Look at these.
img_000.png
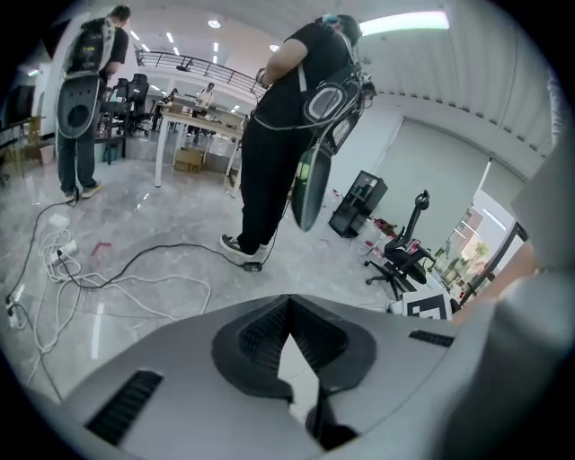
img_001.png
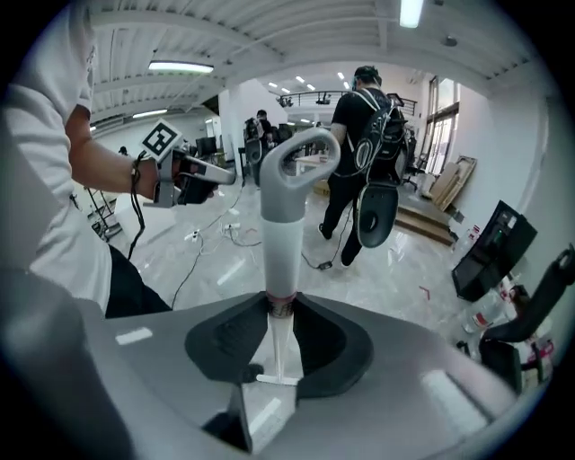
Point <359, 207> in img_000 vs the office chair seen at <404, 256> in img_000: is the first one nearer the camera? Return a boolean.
False

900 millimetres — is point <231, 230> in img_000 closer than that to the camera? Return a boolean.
False

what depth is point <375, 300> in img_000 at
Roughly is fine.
The depth is 1141 millimetres.

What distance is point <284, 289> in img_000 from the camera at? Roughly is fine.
850 millimetres or so.

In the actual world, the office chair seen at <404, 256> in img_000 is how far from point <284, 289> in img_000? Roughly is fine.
Around 1287 millimetres, point to point.

